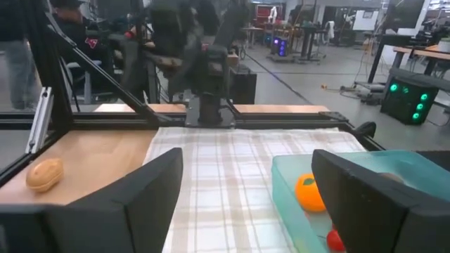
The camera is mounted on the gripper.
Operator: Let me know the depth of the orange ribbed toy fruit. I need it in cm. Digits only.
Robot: 32.2
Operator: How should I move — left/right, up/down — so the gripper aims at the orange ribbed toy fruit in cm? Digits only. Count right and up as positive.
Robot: [10.9, -15.4]
